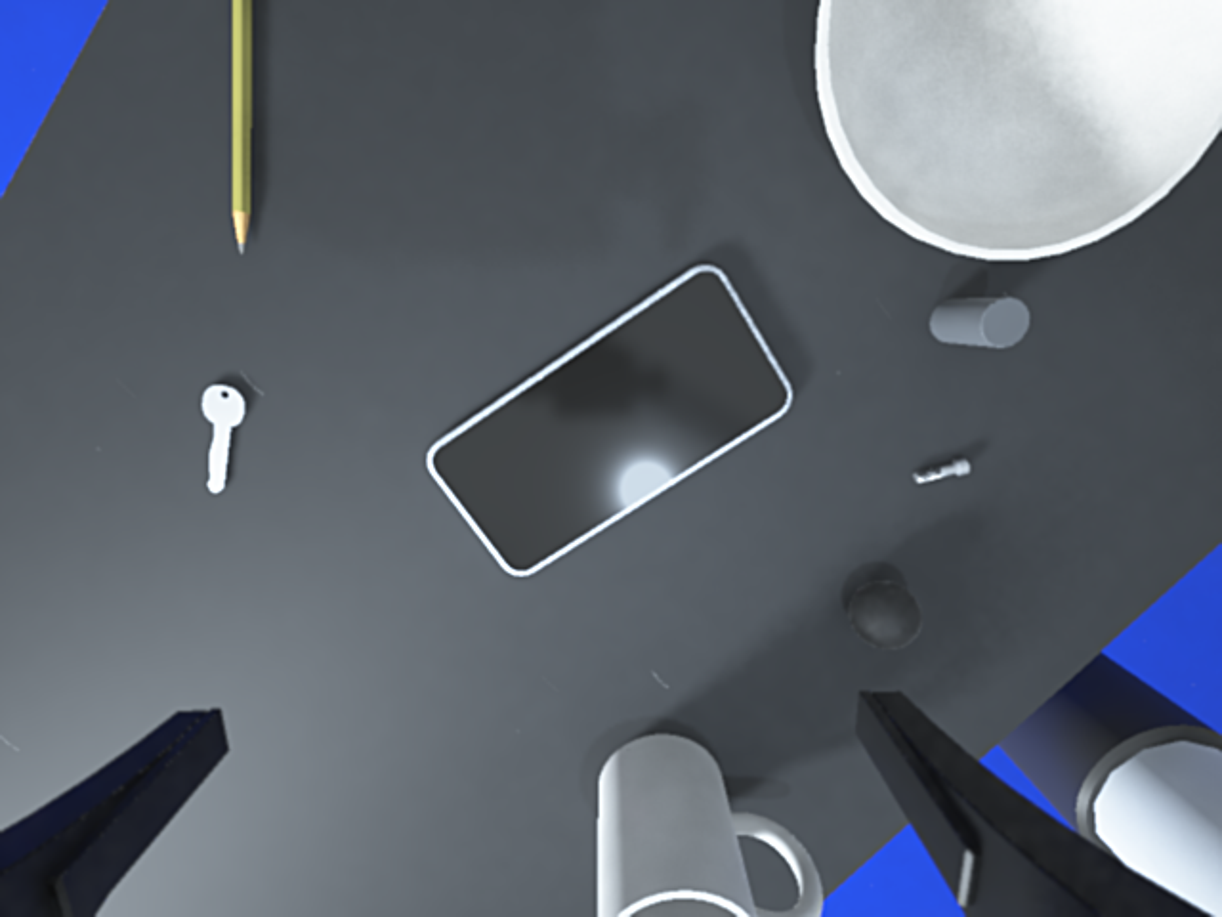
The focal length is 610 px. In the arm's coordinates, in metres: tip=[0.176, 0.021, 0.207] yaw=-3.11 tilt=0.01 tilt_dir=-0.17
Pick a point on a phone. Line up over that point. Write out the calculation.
Phone: pixel (613, 423)
Spot straight below the gripper: (583, 447)
Offset right in the image ≈ 0.014 m
Offset up in the image ≈ 0.012 m
Image right, in the arm's axes = (cos(yaw), sin(yaw)) = (cos(-3.11), sin(-3.11)) = (-1.000, -0.032)
Image up, in the arm's axes = (-sin(yaw), cos(yaw)) = (0.032, -1.000)
Move = offset right × image right + offset up × image up = 0.014 × (-1.000, -0.032) + 0.012 × (0.032, -1.000) = (-0.014, -0.012) m
Goal = tip + move = (0.176, 0.021) + (-0.014, -0.012) = (0.162, 0.009) m
Distance to move = √((-0.014)² + (-0.012)²) = 0.018 m
Lined up before moving (within 0.02 m)? 0.018 < 0.02, so yes
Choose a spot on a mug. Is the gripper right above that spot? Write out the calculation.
Mug: pixel (682, 839)
Spot straight below the gripper: (583, 447)
Offset right in the image ≈ 0.041 m
Offset up in the image ≈ -0.161 m
Image right, in the arm's axes = (cos(yaw), sin(yaw)) = (cos(-3.11), sin(-3.11)) = (-1.000, -0.032)
Image up, in the arm's axes = (-sin(yaw), cos(yaw)) = (0.032, -1.000)
Move = offset right × image right + offset up × image up = 0.041 × (-1.000, -0.032) + (-0.161) × (0.032, -1.000) = (-0.046, 0.160) m
Goal = tip + move = (0.176, 0.021) + (-0.046, 0.160) = (0.130, 0.181) m
Distance to move = √((-0.046)² + 0.160²) = 0.166 m
Lined up (within 0.02 m)? 0.166 ≥ 0.02, so no
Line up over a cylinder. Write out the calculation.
Cylinder: pixel (980, 321)
Spot straight below the gripper: (583, 447)
Offset right in the image ≈ 0.159 m
Offset up in the image ≈ 0.056 m
Image right, in the arm's axes = (cos(yaw), sin(yaw)) = (cos(-3.11), sin(-3.11)) = (-1.000, -0.032)
Image up, in the arm's axes = (-sin(yaw), cos(yaw)) = (0.032, -1.000)
Move = offset right × image right + offset up × image up = 0.159 × (-1.000, -0.032) + 0.056 × (0.032, -1.000) = (-0.157, -0.061) m
Goal = tip + move = (0.176, 0.021) + (-0.157, -0.061) = (0.019, -0.040) m
Distance to move = √((-0.157)² + (-0.061)²) = 0.168 m
Lined up before moving (within 0.02 m)? 0.168 ≥ 0.02, so no
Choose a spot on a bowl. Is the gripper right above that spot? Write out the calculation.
Bowl: pixel (1018, 113)
Spot straight below the gripper: (583, 447)
Offset right in the image ≈ 0.184 m
Offset up in the image ≈ 0.139 m
Image right, in the arm's axes = (cos(yaw), sin(yaw)) = (cos(-3.11), sin(-3.11)) = (-1.000, -0.032)
Image up, in the arm's axes = (-sin(yaw), cos(yaw)) = (0.032, -1.000)
Move = offset right × image right + offset up × image up = 0.184 × (-1.000, -0.032) + 0.139 × (0.032, -1.000) = (-0.180, -0.145) m
Goal = tip + move = (0.176, 0.021) + (-0.180, -0.145) = (-0.004, -0.124) m
Distance to move = √((-0.180)² + (-0.145)²) = 0.231 m
Lined up (within 0.02 m)? 0.231 ≥ 0.02, so no
